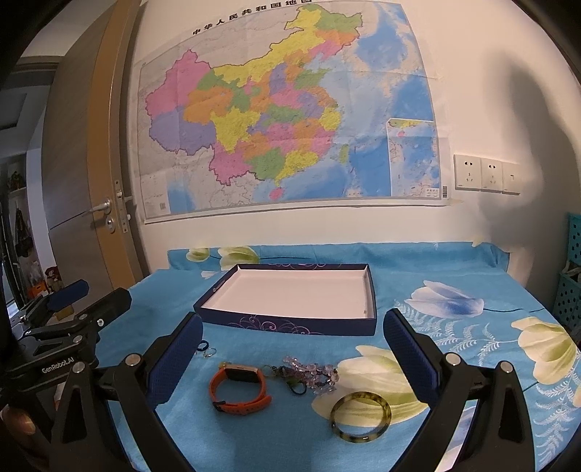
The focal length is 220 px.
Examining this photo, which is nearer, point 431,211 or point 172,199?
point 431,211

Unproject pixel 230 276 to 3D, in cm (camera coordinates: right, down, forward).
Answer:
(-13.8, 5.7, 48.1)

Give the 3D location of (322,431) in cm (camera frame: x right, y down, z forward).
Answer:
(2.9, 17.4, 16.2)

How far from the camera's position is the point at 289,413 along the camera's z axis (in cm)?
18.8

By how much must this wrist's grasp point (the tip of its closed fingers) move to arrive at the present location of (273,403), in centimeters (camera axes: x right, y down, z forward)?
(-2.1, 13.0, 7.1)

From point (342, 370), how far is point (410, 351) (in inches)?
7.66

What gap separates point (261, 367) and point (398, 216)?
1.445ft

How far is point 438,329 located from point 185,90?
83.0 centimetres

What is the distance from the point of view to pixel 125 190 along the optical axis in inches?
24.12

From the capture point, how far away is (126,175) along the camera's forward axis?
61.2 cm

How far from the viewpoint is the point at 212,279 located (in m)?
0.510

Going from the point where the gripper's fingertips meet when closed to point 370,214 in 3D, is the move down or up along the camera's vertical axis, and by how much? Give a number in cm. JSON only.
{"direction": "up", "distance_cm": 12.5}

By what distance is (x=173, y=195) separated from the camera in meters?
0.604

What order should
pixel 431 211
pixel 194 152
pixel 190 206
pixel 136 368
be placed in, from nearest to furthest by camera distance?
pixel 136 368, pixel 431 211, pixel 194 152, pixel 190 206

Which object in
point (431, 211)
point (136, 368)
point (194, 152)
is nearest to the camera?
point (136, 368)

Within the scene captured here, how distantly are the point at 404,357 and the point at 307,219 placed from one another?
479mm

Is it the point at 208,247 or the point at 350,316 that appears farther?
the point at 208,247

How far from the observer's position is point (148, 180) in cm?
60.7

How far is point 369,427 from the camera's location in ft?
0.510

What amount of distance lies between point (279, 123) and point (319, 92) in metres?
0.126

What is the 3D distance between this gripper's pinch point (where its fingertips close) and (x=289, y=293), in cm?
29.8

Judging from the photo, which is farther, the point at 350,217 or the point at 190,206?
the point at 190,206

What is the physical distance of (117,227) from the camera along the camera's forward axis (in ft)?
1.737

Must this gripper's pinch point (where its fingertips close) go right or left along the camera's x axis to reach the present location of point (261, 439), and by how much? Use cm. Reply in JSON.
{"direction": "left", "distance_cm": 3.1}

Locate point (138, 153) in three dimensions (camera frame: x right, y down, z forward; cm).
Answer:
(-53.3, -33.8, 58.3)

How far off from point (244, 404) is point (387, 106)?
0.604 metres

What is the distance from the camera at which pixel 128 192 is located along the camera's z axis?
0.623 meters
